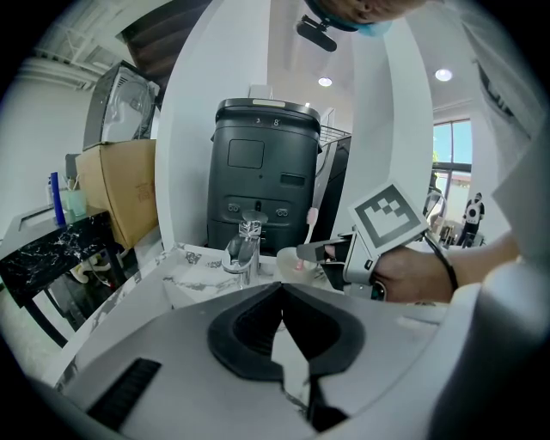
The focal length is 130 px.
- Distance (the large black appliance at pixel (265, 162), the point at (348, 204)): 15.1 in.
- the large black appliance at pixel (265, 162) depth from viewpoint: 21.4 in.
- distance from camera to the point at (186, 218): 25.3 in.
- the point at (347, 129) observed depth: 191.7 in.
